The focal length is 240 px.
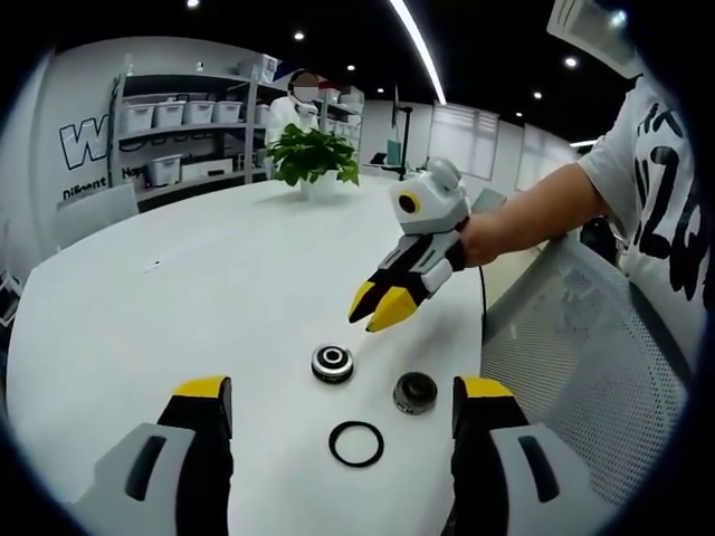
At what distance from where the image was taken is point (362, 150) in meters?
5.068

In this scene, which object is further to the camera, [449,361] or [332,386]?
[449,361]

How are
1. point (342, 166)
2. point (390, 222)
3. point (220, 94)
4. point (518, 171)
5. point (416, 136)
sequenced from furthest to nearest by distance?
point (416, 136) → point (518, 171) → point (220, 94) → point (342, 166) → point (390, 222)

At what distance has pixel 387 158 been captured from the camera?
2023 millimetres

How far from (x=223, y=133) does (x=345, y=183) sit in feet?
6.704

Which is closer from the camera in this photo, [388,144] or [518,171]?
[388,144]

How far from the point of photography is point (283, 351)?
0.814 feet

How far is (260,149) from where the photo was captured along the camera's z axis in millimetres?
2501

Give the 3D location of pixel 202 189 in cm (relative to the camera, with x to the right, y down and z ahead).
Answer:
(-169.7, -94.6, 222.2)

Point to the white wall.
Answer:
(88, 143)

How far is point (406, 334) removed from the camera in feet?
0.959

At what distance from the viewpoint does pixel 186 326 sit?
0.819 feet

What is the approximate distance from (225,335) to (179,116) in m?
2.185

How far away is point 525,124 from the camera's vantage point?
11.283ft

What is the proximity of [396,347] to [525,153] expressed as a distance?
232.74 inches

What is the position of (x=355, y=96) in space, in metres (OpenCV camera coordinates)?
(0.108, -3.391, 3.673)

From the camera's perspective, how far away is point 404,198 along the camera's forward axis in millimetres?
241

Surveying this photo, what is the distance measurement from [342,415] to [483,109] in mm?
6107
